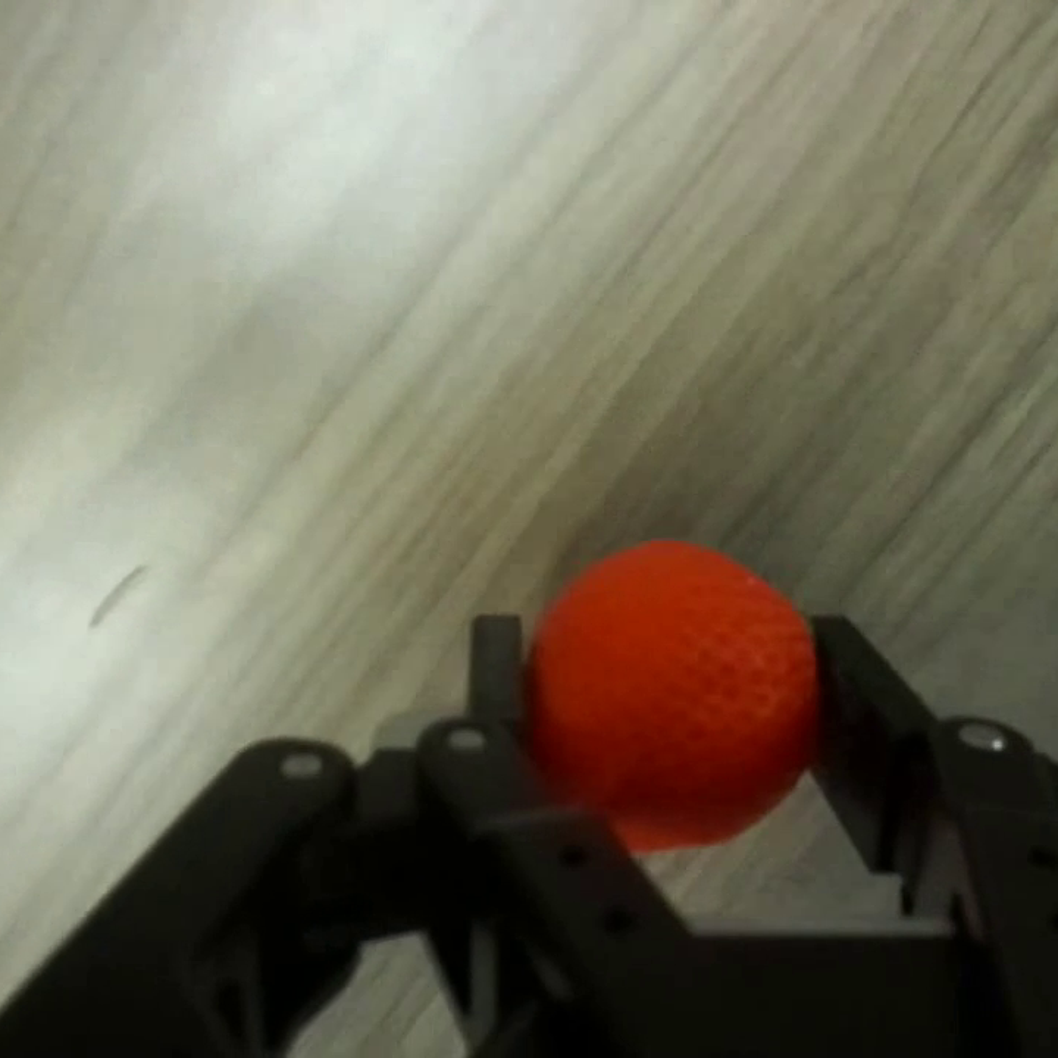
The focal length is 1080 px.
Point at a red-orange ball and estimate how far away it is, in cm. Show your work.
Pixel: (675, 710)
Edge pixels: (554, 605), (790, 788)
Span in the image = √((790 − 554)² + (788 − 605)²) = 299 px
Real span ≈ 4.1 cm
Distance from the camera = focal length × real span ÷ span in the image = 1080 × 4.1 ÷ 299 = 14.8 cm
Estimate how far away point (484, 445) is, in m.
0.18
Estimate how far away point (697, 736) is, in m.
0.14
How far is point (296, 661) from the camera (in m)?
0.19
